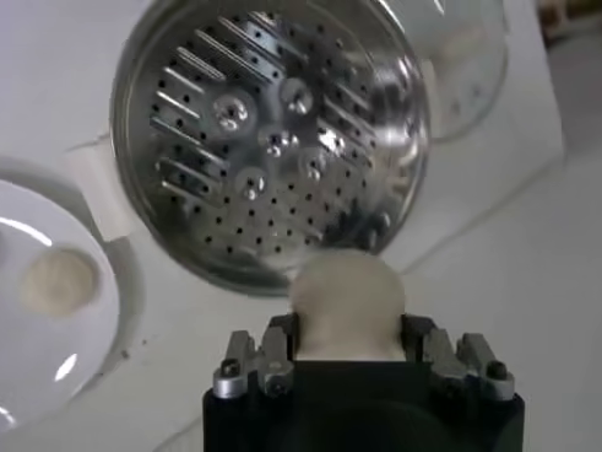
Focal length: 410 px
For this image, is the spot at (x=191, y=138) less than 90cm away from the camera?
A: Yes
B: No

A

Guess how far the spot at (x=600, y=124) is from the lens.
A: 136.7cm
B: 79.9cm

B

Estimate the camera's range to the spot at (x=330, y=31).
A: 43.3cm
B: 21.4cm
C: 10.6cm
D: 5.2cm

A

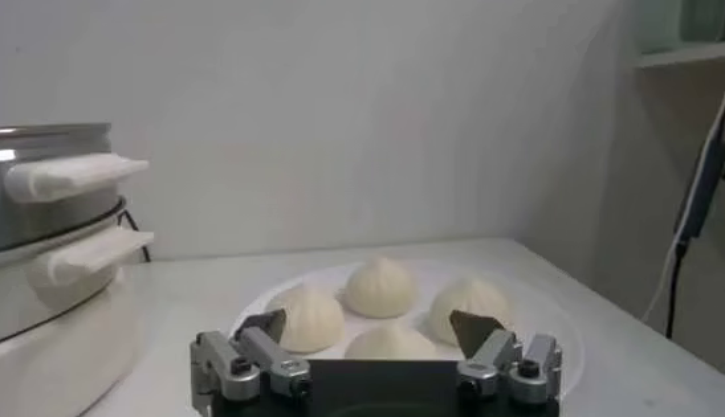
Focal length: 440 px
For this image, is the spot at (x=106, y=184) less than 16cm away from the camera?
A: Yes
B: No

B

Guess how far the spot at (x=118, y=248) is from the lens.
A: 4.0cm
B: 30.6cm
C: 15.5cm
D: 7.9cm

B

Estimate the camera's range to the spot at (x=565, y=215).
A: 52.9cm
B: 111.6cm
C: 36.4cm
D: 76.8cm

D

